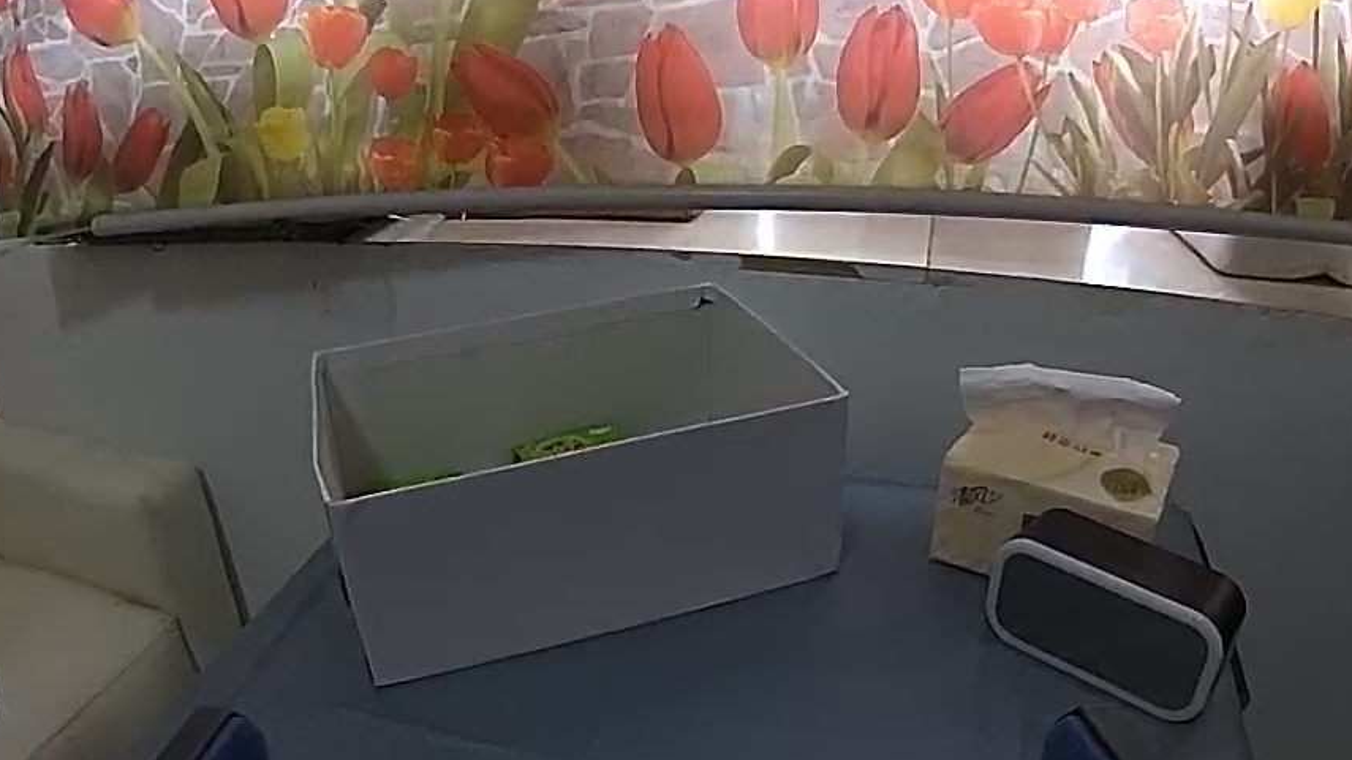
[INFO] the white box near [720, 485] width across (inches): 11.0
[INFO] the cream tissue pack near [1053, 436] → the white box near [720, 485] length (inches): 7.9
